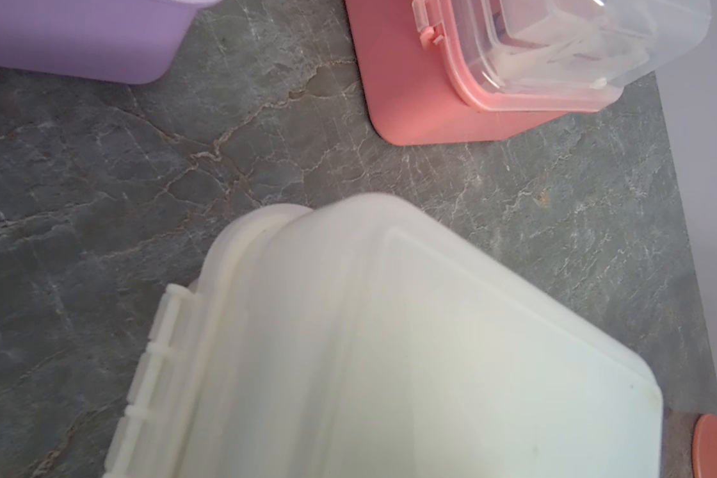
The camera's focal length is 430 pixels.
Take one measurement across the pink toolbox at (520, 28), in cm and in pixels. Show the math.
True size ≈ 17.8 cm
Endpoints: (351, 28), (707, 28)
Apparent size = 707 − 351 = 356 px
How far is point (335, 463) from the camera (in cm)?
8.1
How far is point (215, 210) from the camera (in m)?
0.200
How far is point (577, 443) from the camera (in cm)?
12.4
